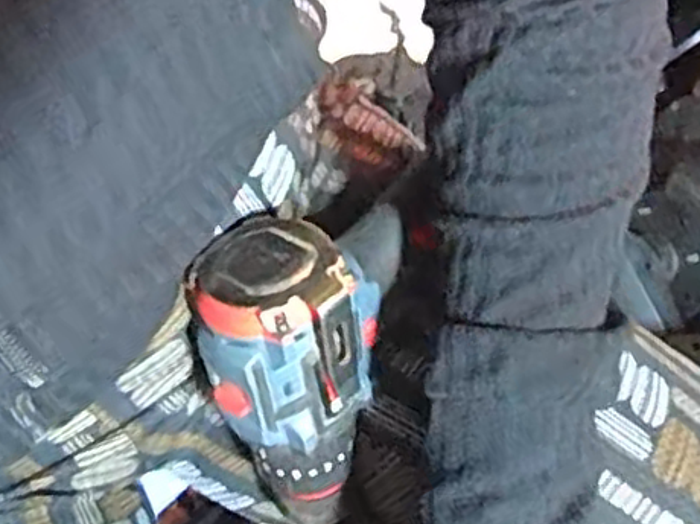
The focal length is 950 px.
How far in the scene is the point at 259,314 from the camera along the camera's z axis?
1.112 feet

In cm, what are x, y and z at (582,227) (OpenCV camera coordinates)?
(8.3, -1.2, 34.5)

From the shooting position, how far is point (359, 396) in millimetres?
385

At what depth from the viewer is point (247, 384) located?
35.7cm

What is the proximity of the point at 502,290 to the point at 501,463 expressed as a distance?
63 millimetres

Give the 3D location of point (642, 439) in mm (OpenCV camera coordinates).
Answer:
(127, 77, 406)

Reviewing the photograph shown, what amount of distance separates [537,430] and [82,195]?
0.591ft

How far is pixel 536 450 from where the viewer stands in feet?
1.116

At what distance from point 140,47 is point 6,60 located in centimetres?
3.6

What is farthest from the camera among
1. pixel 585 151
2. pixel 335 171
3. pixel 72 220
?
pixel 335 171

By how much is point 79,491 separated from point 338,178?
0.188 m

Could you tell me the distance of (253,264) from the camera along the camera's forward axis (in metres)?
0.358

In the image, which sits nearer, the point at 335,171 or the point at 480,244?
the point at 480,244

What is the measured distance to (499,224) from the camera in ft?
1.132

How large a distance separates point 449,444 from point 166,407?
0.136 metres

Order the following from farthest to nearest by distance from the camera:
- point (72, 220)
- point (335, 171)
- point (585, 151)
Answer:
point (335, 171) > point (585, 151) > point (72, 220)

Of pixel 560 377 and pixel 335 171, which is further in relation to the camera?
pixel 335 171

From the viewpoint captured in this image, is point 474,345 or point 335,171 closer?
point 474,345

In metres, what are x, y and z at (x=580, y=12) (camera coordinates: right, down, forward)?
(0.077, -0.082, 0.331)

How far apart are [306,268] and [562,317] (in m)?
0.095

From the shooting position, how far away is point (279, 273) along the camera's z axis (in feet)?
1.159

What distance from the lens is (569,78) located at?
335mm

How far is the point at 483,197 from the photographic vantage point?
13.70 inches
